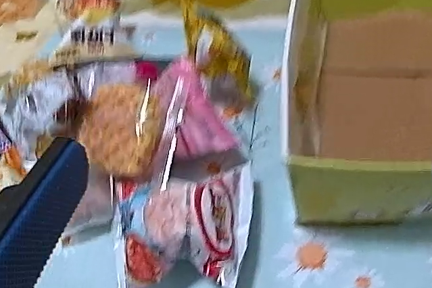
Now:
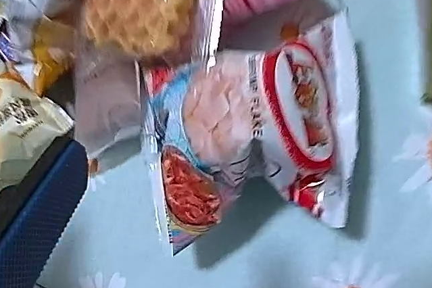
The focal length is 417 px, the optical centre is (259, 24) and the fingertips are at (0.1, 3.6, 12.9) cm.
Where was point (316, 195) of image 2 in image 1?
[219, 271]
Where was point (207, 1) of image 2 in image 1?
[164, 148]
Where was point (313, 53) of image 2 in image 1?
[226, 188]
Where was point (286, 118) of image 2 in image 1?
[205, 225]
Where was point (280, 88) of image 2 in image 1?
[204, 207]
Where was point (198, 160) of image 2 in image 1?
[151, 242]
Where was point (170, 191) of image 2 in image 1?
[129, 258]
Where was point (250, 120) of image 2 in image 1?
[185, 223]
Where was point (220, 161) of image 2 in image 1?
[164, 244]
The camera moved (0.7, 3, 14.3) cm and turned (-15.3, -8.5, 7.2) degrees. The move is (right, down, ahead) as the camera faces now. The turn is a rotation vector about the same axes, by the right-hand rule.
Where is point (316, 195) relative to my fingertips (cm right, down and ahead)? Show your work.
In image 1: (219, 271)
Lens distortion: too large to triangulate
Depth ≈ 18.9 cm
Right of the camera ≈ 2.8 cm
Down from the camera ≈ 8.3 cm
From the fingertips = (right, down, depth) − fingertips = (2.8, 8.3, 18.9) − (0.1, 3.6, 12.9) = (2.7, 4.7, 6.0) cm
Between the fingers? no
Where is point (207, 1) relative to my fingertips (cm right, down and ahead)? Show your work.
In image 1: (164, 148)
Lens distortion: too large to triangulate
Depth ≈ 22.5 cm
Right of the camera = (x − centre x) × depth / focal length = (207 − 259) × 22.5 / 417 = -2.8 cm
Down from the camera = (y − centre y) × depth / focal length = (1 − 24) × 22.5 / 417 = -1.2 cm
From the fingertips = (right, down, depth) − fingertips = (-2.8, -1.2, 22.5) − (0.1, 3.6, 12.9) = (-2.9, -4.8, 9.6) cm
Between the fingers? no
